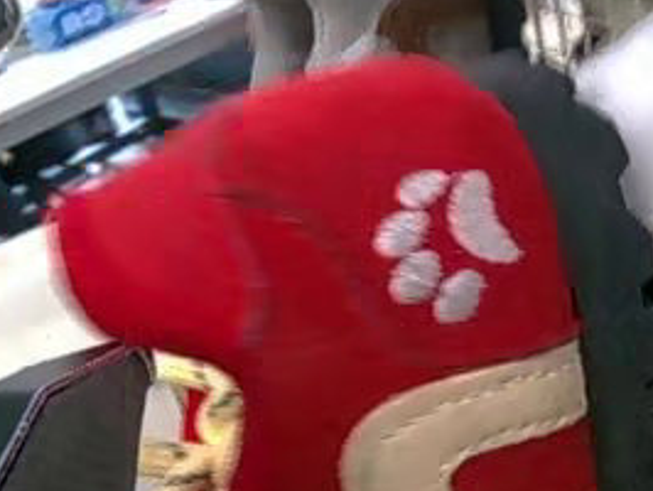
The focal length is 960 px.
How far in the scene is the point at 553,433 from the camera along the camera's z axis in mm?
119

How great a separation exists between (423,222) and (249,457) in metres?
0.035

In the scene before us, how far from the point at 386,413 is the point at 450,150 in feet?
0.109

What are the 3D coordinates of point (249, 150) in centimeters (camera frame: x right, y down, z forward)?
(-0.9, -1.1, 11.2)

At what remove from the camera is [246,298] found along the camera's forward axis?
0.105 metres

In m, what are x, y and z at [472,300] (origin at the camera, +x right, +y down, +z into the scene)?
(0.018, 0.007, 0.115)

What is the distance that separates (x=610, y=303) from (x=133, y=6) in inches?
59.59

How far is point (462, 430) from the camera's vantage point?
116mm

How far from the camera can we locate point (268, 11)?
23.8cm

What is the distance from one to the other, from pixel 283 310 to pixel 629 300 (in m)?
0.046

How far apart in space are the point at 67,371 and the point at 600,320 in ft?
0.216

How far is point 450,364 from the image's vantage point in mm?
115

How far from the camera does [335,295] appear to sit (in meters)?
0.113

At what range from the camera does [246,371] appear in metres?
0.112

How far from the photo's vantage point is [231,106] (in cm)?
12.2

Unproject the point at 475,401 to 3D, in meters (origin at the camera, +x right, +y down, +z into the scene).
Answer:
(0.018, 0.019, 0.116)

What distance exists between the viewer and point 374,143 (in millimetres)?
118
